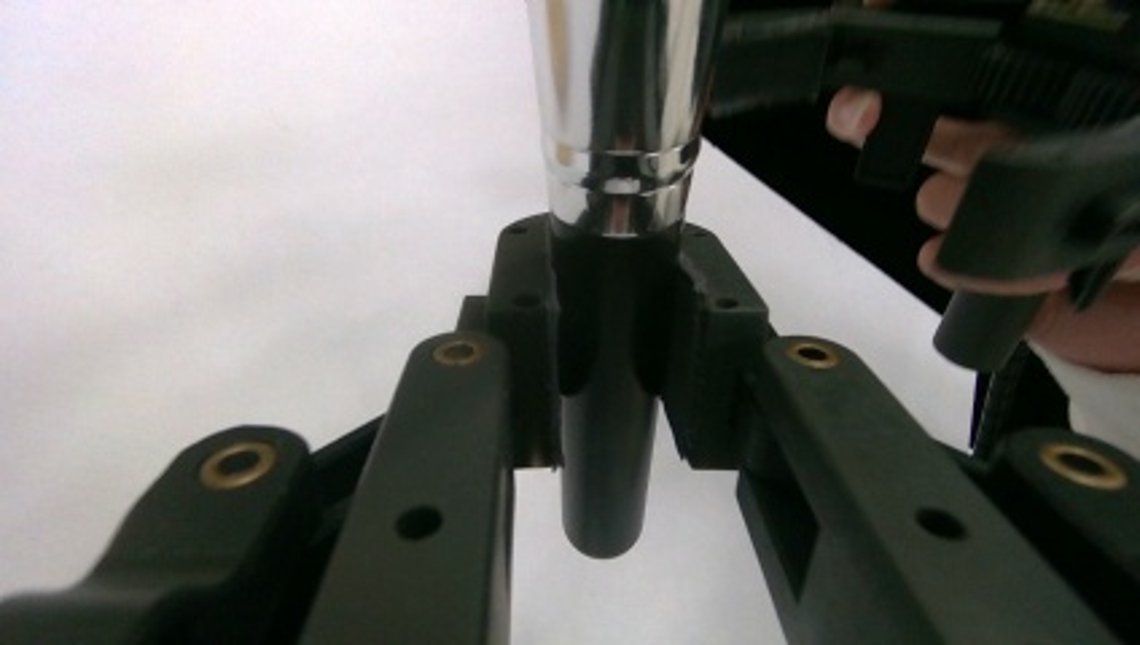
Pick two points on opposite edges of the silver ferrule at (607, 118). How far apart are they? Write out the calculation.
Real size ≈ 2.2 cm
Edge pixels: (541, 118), (700, 118)
Apparent size = 700 − 541 = 159 px
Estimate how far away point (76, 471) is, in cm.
15.0
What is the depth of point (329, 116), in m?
0.292
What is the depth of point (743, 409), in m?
0.085
